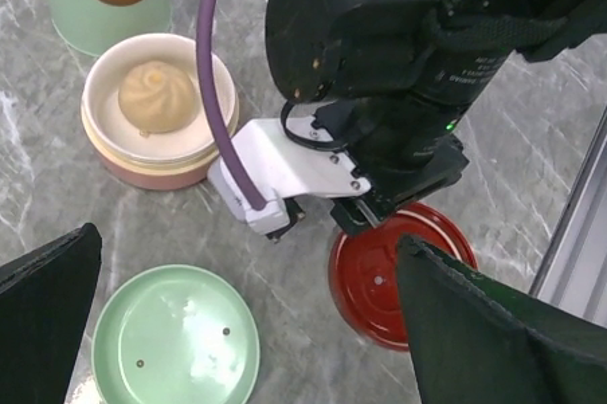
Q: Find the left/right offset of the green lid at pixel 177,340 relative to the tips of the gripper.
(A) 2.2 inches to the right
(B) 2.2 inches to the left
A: B
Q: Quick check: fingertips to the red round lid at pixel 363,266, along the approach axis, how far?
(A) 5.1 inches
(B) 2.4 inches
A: A
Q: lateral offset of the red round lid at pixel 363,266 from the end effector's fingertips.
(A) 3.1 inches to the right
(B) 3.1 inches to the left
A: A
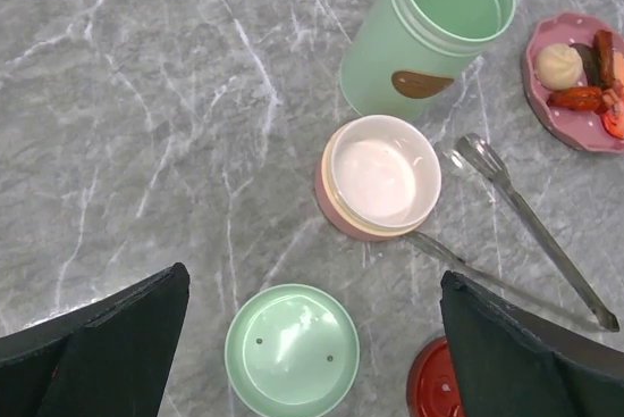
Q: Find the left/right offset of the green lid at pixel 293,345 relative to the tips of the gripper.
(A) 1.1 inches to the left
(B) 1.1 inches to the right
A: A
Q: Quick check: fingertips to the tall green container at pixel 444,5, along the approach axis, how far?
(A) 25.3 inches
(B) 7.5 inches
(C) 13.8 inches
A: C
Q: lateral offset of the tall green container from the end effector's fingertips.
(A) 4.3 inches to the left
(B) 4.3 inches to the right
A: B
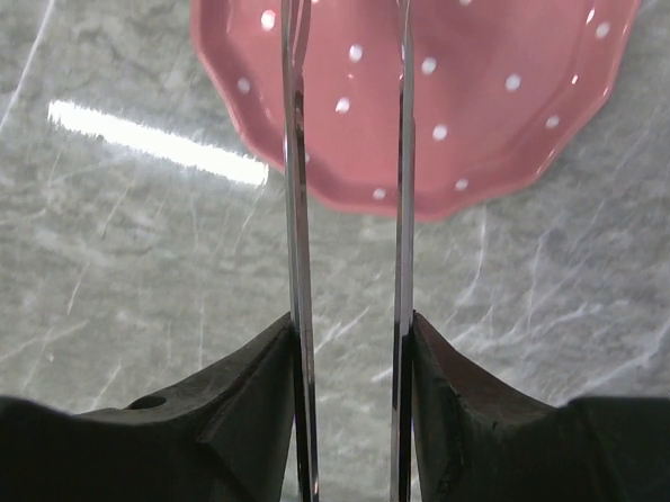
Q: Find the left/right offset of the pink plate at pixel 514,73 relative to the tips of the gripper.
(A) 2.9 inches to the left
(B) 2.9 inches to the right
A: B
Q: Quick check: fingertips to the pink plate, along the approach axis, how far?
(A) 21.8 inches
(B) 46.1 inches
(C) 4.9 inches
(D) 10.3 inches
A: C
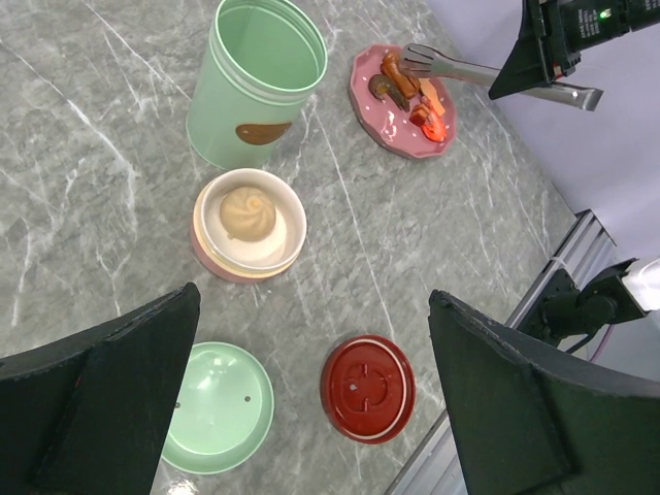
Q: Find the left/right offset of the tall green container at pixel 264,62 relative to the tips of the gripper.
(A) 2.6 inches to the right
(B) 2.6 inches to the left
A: B
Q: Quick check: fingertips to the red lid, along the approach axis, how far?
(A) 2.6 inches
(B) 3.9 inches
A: B
